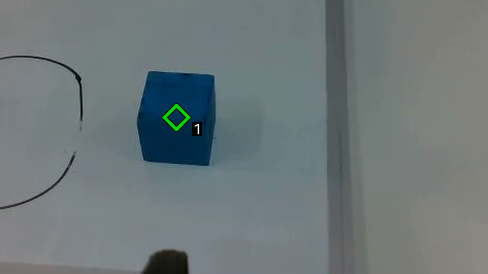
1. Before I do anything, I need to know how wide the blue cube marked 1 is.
57 millimetres
